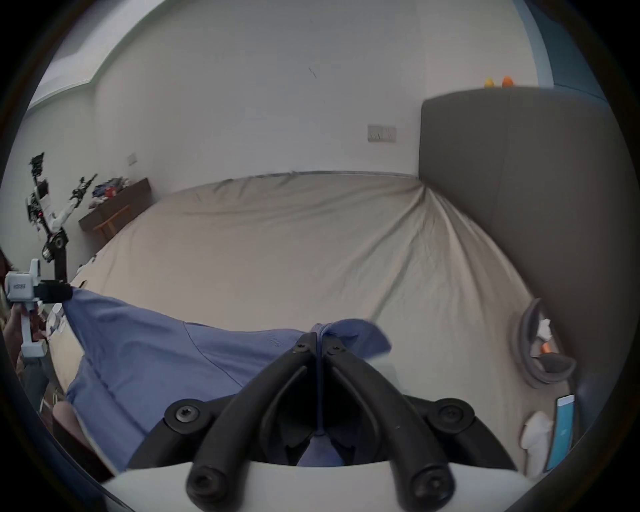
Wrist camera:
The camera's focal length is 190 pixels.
Point (288, 279): more than 30 inches from the lens or not? Yes or no?
no
Say which is nearer to the lens: point (362, 195) or point (327, 160).
point (362, 195)
Determine whether point (389, 173) is positioned at a distance of less than 20 inches from the camera. Yes or no?
no
What distance is there between point (305, 101) and point (288, 279) (inches)? Number only.
41.4
Point (356, 366) or point (305, 101): which one is nearer the camera?
point (356, 366)
